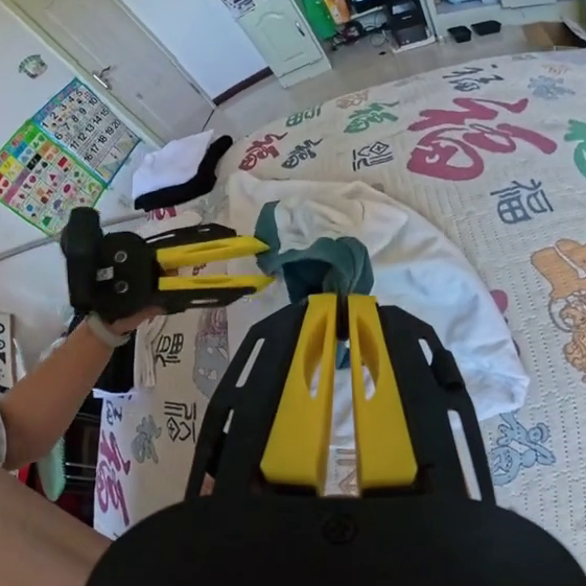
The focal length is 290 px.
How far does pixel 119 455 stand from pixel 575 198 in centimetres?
71.4

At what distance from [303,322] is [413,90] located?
50.6 cm

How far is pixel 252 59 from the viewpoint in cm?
189.0

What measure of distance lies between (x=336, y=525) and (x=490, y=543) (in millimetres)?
30

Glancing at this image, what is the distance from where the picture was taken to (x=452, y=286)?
21.4 centimetres

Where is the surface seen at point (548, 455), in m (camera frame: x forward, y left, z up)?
(0.137, -0.179, -0.119)

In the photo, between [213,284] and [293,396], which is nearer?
[293,396]

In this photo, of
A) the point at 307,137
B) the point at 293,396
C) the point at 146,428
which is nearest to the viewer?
the point at 293,396

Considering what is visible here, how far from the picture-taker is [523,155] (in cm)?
24.6

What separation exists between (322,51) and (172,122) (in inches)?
44.75

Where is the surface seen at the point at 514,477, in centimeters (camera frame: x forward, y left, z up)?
(14.5, -15.4, -13.4)

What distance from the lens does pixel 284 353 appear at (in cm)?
8.9

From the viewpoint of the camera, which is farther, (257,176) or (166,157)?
(166,157)

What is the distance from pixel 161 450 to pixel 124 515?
168mm

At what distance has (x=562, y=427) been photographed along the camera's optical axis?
139 mm

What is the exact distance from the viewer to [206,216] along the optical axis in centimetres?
53.2

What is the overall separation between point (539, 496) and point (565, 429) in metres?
0.05

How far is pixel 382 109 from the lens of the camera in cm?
41.3

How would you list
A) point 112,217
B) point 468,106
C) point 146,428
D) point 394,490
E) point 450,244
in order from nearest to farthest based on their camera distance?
point 394,490, point 450,244, point 468,106, point 146,428, point 112,217

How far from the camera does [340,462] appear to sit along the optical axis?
22.4cm

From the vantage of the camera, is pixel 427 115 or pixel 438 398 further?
pixel 427 115

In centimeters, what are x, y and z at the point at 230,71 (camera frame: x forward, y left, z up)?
(199.0, 57.0, 176.5)

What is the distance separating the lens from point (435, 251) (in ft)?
0.75
